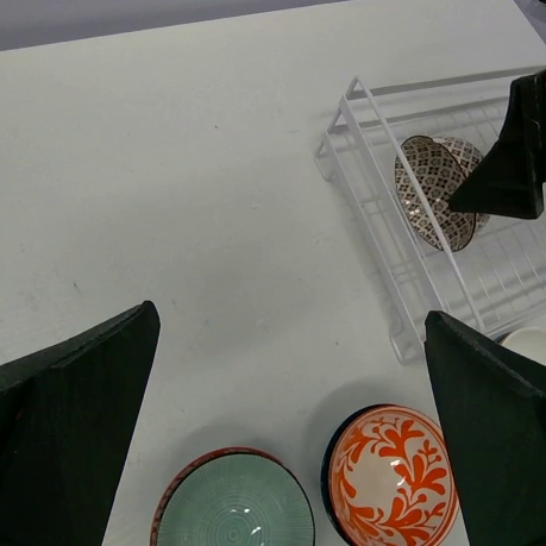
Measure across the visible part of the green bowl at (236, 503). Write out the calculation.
True size ≈ 10.4 cm
Opposite edges: (162, 496), (306, 496)
Size in the image = 306 - 162 = 144 px
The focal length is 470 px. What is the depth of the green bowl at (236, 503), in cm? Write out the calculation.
Distance from the camera = focal length × true size / size in the image = 470 × 10.4 / 144 = 33.9 cm
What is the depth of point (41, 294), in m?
0.402
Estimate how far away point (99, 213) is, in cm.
44.2
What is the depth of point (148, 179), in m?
0.470
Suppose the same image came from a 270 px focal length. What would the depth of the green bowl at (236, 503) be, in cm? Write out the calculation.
Distance from the camera = focal length × true size / size in the image = 270 × 10.4 / 144 = 19.5 cm
